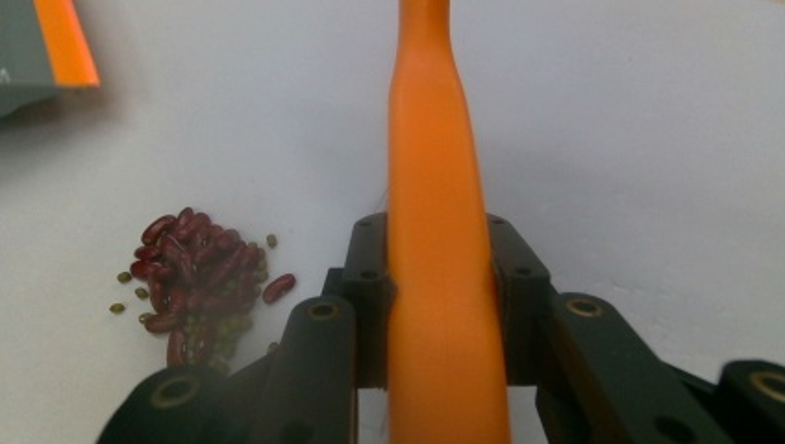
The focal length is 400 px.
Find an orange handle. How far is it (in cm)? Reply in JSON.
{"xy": [445, 357], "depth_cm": 7.3}
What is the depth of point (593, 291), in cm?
15.4
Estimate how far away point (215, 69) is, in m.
0.234
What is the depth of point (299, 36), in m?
0.246
